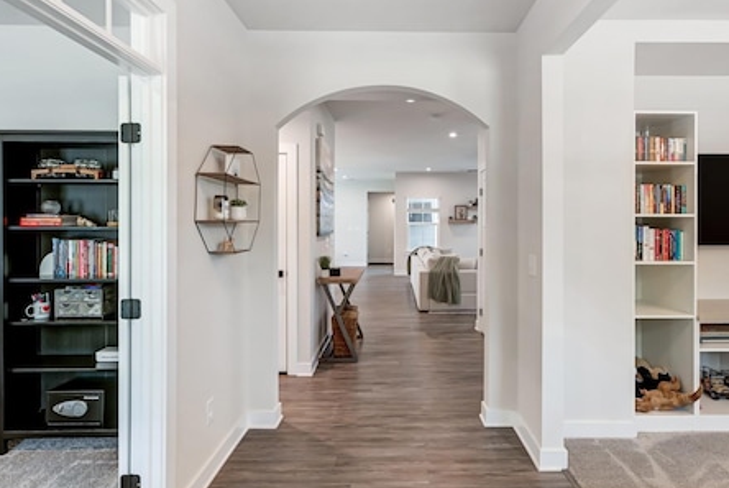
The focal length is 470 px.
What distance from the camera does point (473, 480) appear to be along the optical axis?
8.20 ft

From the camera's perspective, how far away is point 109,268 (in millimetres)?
3011

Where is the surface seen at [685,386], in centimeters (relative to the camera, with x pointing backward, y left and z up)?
(-300, -214, -95)

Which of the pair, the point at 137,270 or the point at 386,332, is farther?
the point at 386,332

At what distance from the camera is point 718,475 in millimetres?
2438

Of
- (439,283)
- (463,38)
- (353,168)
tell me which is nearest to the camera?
(463,38)

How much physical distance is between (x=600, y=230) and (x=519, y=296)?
656mm

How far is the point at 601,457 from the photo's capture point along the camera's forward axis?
8.78 feet

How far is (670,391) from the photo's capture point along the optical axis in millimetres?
2976

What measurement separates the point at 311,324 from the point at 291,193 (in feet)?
4.02

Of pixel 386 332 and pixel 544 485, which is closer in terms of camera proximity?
pixel 544 485

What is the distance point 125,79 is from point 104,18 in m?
0.33

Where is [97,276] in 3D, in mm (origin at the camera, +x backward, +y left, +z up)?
(-3006, 1629, -195)

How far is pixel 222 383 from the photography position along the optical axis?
2.81 m

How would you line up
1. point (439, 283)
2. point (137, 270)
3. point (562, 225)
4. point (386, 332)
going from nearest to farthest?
point (137, 270)
point (562, 225)
point (386, 332)
point (439, 283)

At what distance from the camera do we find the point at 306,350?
4.36 meters

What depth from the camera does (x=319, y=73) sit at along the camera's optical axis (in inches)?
124

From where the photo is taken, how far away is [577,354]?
290 cm

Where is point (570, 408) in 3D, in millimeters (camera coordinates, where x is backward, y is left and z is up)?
(-2930, -1321, -1044)

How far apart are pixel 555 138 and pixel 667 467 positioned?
1.93 meters

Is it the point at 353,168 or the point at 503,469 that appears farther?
the point at 353,168

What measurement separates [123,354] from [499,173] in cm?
239

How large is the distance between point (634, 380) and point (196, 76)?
3135 millimetres
